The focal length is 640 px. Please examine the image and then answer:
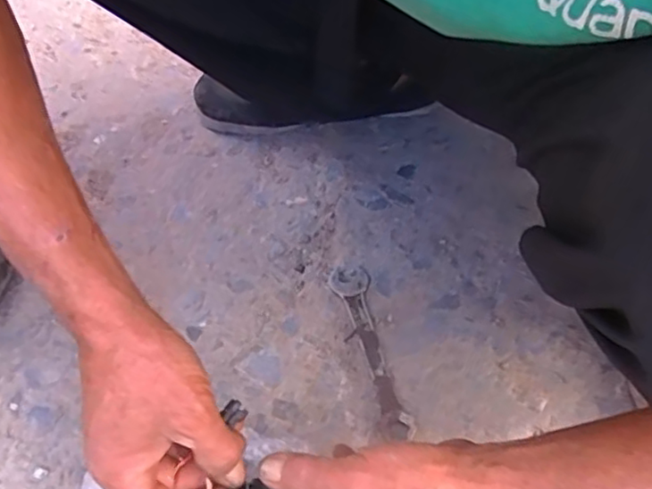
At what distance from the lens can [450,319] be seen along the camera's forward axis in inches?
21.83

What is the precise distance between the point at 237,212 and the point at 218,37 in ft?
0.652

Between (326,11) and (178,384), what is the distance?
0.257 m

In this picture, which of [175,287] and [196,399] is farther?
[175,287]

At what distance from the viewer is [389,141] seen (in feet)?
2.140

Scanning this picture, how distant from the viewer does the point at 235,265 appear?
1.941 ft

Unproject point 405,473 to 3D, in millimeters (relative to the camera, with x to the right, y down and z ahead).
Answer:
(41, 120, 335)

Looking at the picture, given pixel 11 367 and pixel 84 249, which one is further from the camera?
pixel 11 367

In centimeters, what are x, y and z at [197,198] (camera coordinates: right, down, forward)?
(-12.7, -4.5, 63.0)

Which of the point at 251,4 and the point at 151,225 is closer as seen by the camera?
the point at 251,4

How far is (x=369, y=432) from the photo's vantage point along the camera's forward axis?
51.3 centimetres

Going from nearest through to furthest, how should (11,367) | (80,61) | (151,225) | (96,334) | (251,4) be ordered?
(96,334), (251,4), (11,367), (151,225), (80,61)

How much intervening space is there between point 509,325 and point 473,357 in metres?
0.043

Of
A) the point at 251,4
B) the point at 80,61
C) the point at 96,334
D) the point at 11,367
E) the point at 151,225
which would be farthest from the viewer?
the point at 80,61

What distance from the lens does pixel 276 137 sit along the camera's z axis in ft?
2.175

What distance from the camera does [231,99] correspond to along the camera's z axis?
629 millimetres

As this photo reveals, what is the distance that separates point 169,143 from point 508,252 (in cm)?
35.8

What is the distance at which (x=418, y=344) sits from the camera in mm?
544

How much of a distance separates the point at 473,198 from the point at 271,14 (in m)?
0.274

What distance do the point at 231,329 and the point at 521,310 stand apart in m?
0.253

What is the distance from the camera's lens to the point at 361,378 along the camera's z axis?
53.5cm

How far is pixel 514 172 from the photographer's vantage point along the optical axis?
622 mm

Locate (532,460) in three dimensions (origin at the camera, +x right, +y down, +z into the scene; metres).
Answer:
(0.107, 0.112, 0.331)
